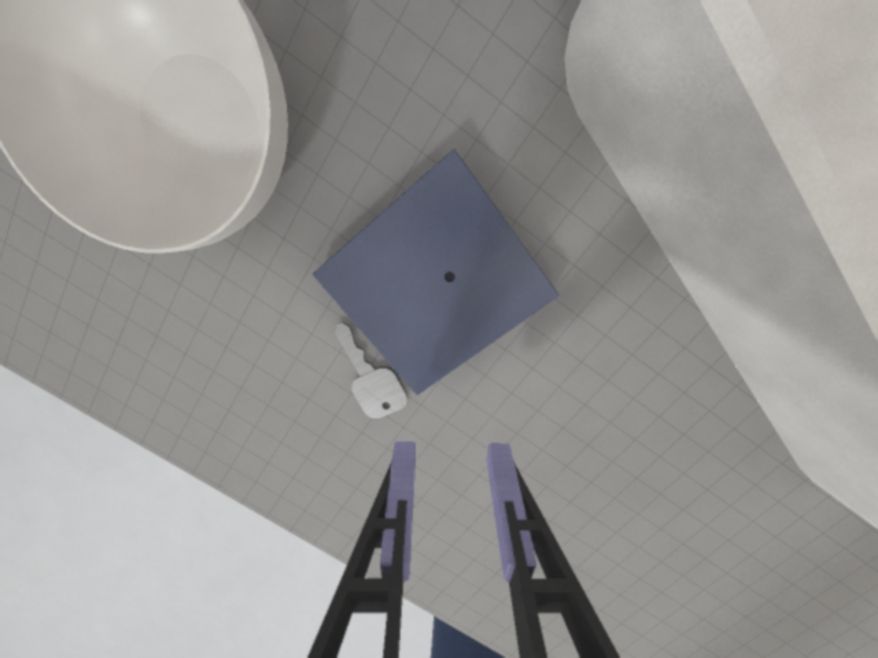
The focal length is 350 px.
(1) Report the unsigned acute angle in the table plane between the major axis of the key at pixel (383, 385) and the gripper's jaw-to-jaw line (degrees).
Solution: 62
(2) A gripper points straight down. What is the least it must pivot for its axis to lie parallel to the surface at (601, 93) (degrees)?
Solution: 0
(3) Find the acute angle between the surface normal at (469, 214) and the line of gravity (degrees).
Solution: 0
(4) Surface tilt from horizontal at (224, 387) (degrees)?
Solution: 0
